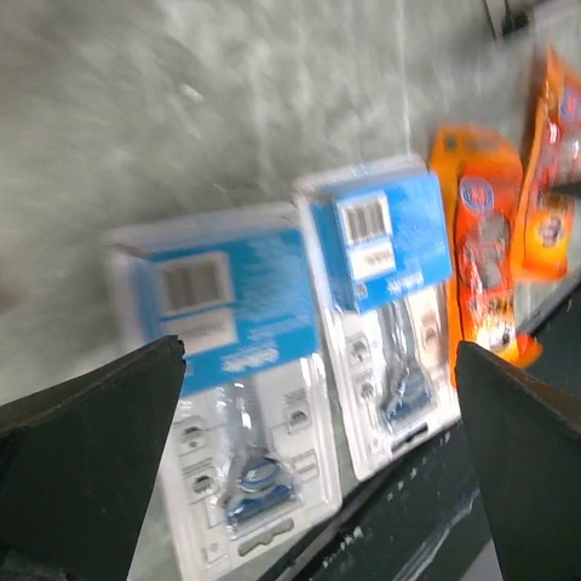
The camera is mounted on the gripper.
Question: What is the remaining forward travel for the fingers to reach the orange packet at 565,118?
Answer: 26.1 cm.

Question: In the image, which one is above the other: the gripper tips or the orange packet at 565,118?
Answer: The orange packet at 565,118.

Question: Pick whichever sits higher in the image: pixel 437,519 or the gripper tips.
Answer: The gripper tips.

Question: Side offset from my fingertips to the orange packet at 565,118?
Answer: 18.2 cm right.

